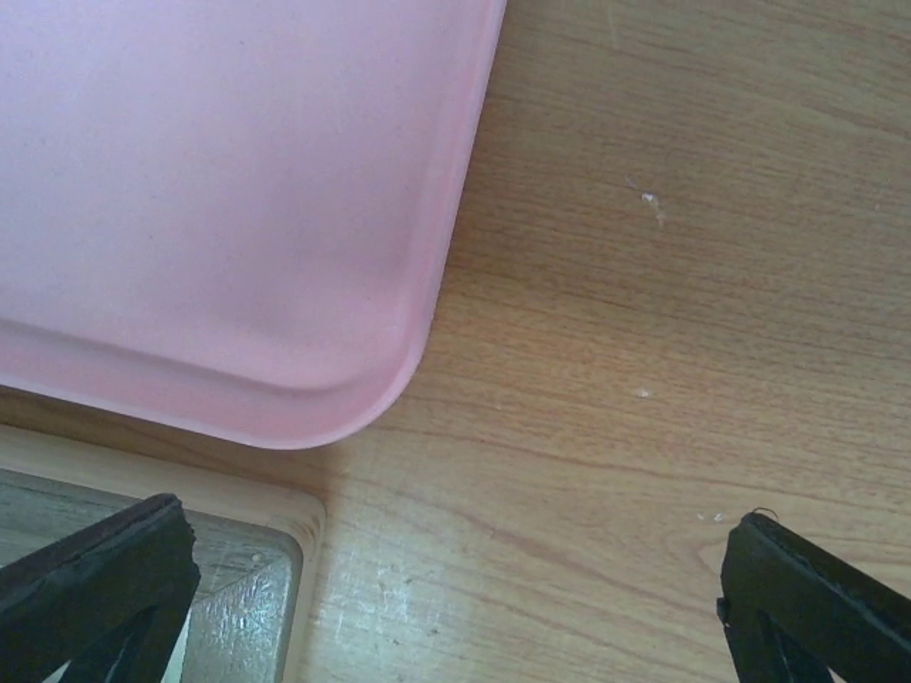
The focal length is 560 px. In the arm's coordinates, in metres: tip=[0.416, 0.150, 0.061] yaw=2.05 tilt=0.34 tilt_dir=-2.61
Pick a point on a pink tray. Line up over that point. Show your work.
Pink tray: at (232, 177)
Going straight down, the gripper lands at: (466, 451)
Offset right in the image ≈ -0.057 m
Offset up in the image ≈ 0.068 m
Image right, in the arm's axes = (cos(yaw), sin(yaw)) = (cos(2.05), sin(2.05)) = (-0.461, 0.887)
Image up, in the arm's axes = (-sin(yaw), cos(yaw)) = (-0.887, -0.461)
Move = offset right × image right + offset up × image up = -0.057 × (-0.461, 0.887) + 0.068 × (-0.887, -0.461) = (-0.034, -0.082) m
New position = tip + move = (0.416, 0.150) + (-0.034, -0.082) = (0.382, 0.068) m
Distance to move = √((-0.034)² + (-0.082)²) = 0.089 m
Lined up before the move (within 0.02 m)? 0.089 ≥ 0.02, so no
